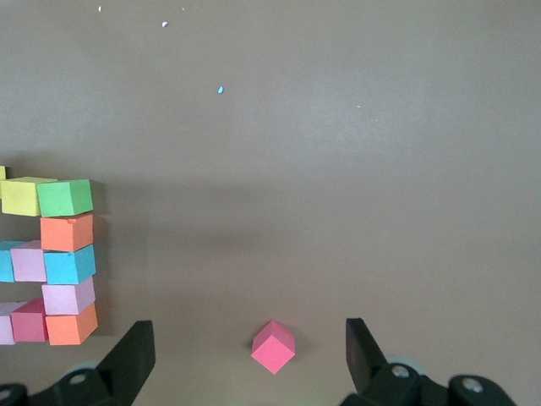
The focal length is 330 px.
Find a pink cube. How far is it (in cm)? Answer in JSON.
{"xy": [273, 347], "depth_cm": 60.7}
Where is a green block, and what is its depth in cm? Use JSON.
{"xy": [64, 198], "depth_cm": 56.7}
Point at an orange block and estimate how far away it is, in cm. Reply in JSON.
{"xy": [68, 330], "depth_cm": 61.2}
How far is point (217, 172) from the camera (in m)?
0.614
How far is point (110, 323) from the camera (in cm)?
67.7
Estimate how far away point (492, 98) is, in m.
0.572
